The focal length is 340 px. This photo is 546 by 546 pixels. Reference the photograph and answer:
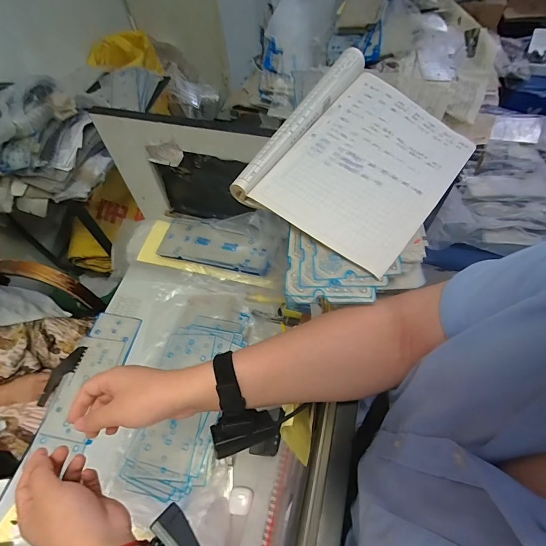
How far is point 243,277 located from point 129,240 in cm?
33.5

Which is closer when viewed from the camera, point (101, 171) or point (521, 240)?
point (101, 171)

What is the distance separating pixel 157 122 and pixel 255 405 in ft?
1.93

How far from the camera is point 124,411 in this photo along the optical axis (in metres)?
0.33

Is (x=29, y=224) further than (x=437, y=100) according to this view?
Yes

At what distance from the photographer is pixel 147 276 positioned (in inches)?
35.44

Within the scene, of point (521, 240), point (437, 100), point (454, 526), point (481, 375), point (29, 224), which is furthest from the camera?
point (29, 224)

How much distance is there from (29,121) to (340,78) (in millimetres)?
1122

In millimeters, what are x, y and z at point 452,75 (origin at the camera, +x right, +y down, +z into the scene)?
(586, -644, 1103)

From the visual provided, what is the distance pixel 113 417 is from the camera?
33.2 centimetres

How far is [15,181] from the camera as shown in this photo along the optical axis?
119.7 cm

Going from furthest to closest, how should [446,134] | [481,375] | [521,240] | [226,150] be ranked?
[521,240] → [226,150] → [446,134] → [481,375]

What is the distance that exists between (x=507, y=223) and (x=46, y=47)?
6.934ft

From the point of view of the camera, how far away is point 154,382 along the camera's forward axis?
0.34 m

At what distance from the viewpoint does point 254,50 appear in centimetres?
217.0

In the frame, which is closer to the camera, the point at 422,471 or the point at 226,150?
the point at 422,471

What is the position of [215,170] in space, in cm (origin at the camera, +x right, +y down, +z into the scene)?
(-12.5, -22.4, 74.2)

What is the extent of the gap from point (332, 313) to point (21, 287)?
129.4 cm

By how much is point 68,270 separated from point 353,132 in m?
1.87

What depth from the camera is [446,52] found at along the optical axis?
1.13 m

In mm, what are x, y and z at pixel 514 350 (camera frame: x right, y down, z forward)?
(164, 53, 223)

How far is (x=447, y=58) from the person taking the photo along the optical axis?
1.13 meters

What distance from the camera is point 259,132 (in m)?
0.65
